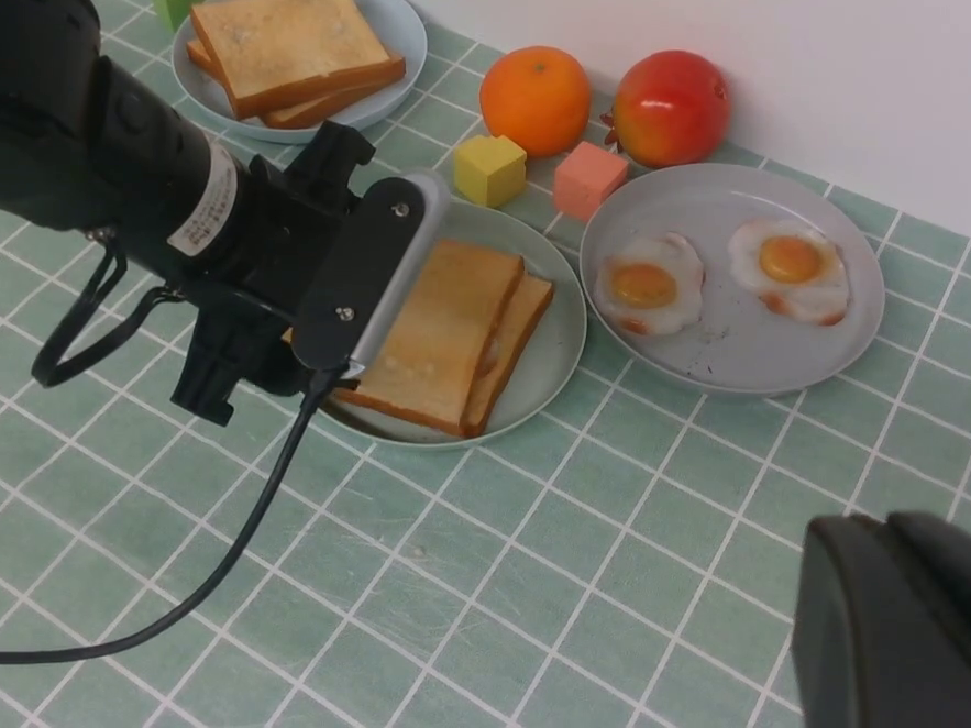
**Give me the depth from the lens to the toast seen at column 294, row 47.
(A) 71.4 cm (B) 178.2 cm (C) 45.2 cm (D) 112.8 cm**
A

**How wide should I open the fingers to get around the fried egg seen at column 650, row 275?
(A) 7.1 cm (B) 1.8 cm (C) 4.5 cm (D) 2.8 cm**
A

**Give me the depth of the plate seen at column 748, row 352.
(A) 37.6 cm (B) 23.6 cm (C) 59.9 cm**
C

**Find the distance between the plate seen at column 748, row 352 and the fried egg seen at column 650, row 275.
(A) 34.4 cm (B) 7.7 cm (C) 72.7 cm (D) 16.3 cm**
B

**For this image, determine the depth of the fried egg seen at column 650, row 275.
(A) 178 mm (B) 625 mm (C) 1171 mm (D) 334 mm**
B

